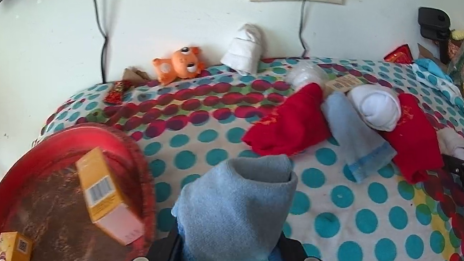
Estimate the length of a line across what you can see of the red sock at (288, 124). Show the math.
Physical size: about 5.0 cm
Edges: (277, 106), (304, 149)
Apparent size = sqrt((304 - 277)^2 + (149 - 106)^2) = 51 px
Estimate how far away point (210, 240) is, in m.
0.082
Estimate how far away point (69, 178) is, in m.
0.246
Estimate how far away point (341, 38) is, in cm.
33.5
